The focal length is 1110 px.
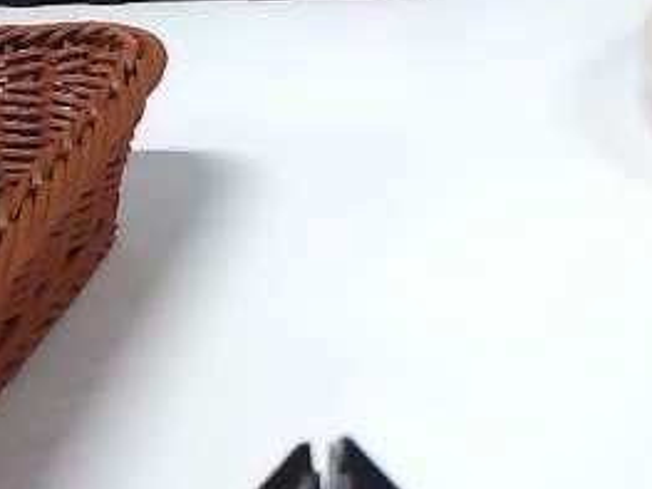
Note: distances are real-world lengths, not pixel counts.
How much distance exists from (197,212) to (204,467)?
0.136 metres

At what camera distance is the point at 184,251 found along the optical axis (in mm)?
386

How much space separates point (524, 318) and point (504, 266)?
0.028m

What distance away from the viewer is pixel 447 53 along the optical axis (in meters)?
0.502

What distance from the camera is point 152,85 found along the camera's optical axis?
0.365 meters

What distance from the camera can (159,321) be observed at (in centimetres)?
35.2

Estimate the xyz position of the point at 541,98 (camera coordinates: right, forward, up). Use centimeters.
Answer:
(8.7, 45.2, 5.9)

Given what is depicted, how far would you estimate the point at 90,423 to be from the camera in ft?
1.033

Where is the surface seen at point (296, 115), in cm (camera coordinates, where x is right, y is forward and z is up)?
(-1.2, 46.9, 5.4)

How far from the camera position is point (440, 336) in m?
0.327

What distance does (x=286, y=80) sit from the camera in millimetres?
500

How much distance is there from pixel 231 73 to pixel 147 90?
0.156 meters

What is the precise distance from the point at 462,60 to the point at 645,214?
0.500 ft

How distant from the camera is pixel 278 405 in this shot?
311mm

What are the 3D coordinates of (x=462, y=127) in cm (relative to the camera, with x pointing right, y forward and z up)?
(5.3, 43.8, 4.6)

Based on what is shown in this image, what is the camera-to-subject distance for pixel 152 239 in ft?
1.302

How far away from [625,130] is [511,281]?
0.106m
